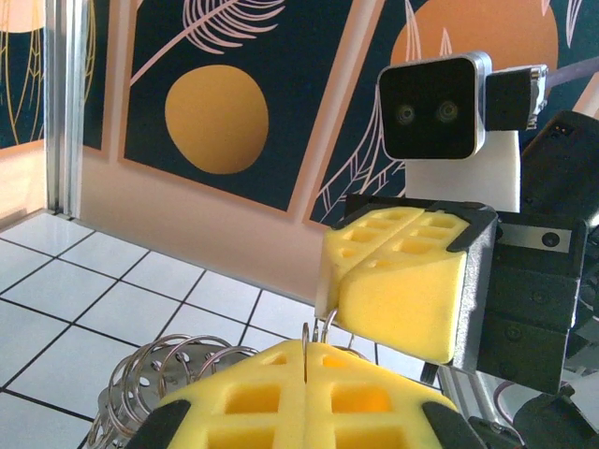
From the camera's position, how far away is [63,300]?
47.7cm

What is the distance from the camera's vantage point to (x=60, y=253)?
551mm

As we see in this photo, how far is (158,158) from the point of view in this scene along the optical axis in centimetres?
65.1

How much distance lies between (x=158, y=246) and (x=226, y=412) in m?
0.702

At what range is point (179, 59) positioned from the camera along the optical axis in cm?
57.6

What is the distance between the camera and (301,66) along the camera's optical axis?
557 mm

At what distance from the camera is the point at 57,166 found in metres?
0.651

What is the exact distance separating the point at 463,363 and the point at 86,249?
59.9 centimetres

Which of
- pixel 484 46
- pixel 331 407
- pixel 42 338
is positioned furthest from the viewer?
pixel 484 46

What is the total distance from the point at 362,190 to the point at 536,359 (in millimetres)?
497

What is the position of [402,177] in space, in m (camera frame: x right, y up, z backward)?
(0.172, 0.081, -0.605)

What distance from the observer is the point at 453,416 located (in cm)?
6.0

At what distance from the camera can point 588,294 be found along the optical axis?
223mm

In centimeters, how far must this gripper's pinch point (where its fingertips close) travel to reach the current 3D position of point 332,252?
3.6

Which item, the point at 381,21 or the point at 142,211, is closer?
the point at 381,21

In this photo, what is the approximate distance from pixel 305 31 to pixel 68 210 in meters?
0.533

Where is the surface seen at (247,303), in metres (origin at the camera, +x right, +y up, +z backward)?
(-0.079, -0.121, -0.582)

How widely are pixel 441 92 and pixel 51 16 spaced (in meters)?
0.632

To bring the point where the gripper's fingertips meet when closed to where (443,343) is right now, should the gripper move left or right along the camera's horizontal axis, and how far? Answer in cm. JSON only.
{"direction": "right", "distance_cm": 4.1}

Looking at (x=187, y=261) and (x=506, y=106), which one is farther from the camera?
(x=187, y=261)

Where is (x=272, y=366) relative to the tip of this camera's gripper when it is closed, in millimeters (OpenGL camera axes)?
(-7, 5, 15)

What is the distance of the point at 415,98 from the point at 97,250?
0.571m

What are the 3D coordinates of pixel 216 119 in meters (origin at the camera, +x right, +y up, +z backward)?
(-0.133, 0.176, -0.608)

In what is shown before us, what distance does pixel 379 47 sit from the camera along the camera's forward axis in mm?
531

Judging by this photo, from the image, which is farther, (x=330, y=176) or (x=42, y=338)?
(x=330, y=176)

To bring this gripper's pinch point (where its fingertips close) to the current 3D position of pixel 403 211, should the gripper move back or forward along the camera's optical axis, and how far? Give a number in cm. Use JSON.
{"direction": "forward", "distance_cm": 5.2}

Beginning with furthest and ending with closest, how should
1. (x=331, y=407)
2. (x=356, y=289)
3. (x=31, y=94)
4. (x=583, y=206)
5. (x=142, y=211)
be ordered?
(x=142, y=211) → (x=31, y=94) → (x=583, y=206) → (x=356, y=289) → (x=331, y=407)
